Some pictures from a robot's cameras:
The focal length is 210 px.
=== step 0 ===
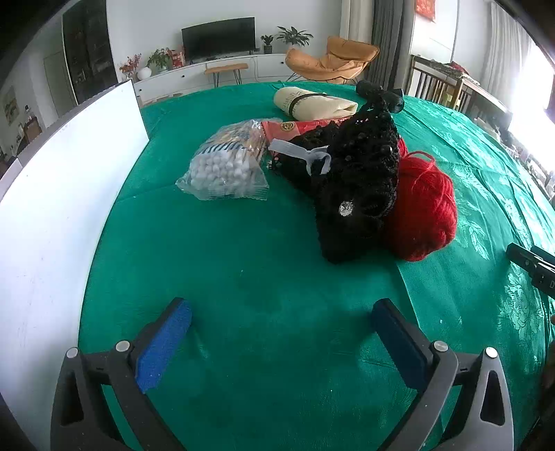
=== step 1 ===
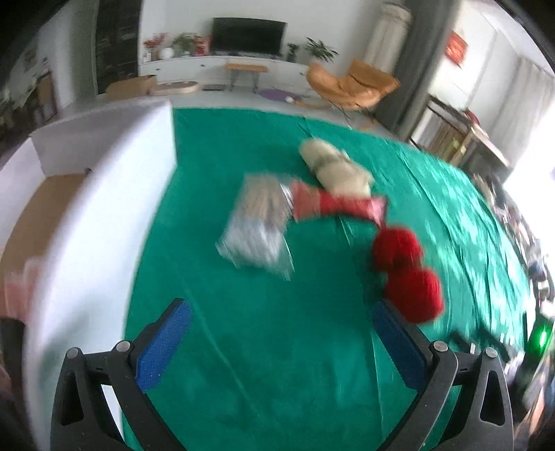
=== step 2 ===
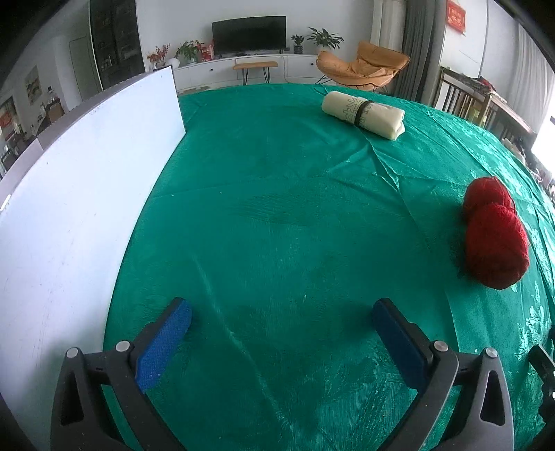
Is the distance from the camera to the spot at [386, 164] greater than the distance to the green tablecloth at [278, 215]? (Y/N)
Y.
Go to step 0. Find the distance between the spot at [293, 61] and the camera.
135.1 cm or so.
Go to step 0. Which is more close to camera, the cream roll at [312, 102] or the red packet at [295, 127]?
Going with the red packet.
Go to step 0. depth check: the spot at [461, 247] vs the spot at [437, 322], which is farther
Probably the spot at [461, 247].
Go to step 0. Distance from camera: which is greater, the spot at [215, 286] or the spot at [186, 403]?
That's the spot at [215, 286].
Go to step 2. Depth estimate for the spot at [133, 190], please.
Looks like 14.3 cm.
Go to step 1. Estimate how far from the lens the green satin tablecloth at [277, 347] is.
Around 16.2 cm.
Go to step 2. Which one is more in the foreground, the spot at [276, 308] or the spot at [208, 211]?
The nearer one is the spot at [276, 308].
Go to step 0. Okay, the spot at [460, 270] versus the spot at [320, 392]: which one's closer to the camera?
The spot at [320, 392] is closest.
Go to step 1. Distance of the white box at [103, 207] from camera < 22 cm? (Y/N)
Y.
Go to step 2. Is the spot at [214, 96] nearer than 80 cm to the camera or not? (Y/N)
Y.
